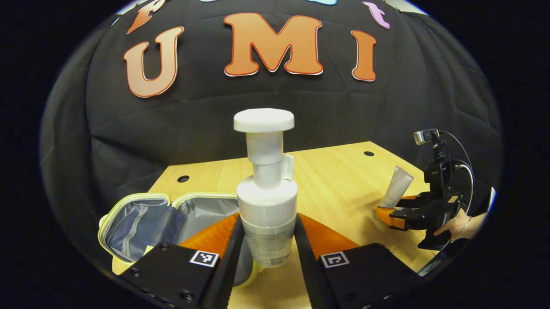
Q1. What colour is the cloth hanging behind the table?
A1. The cloth hanging behind the table is black.

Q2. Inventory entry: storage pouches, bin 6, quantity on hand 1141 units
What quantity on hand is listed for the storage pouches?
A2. 1141 units

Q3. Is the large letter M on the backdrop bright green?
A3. No, the large letter M is orange, not green.

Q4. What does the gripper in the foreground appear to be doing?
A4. Gripping a plastic container

Q5. the desk seen at (333, 187) or the point at (369, 147) nearer to camera
A5. The desk seen at (333, 187)

